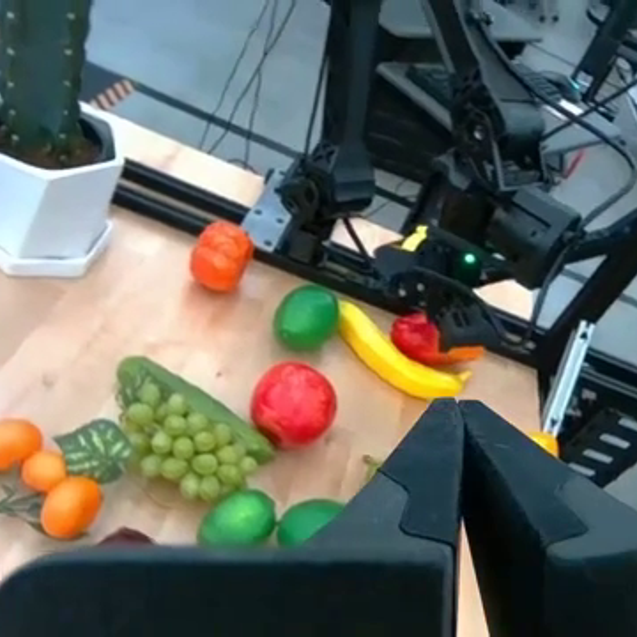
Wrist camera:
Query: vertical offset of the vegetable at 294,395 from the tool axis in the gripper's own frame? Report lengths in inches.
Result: down: 7.3 in
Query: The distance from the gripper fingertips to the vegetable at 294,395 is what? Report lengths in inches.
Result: 17.1 in
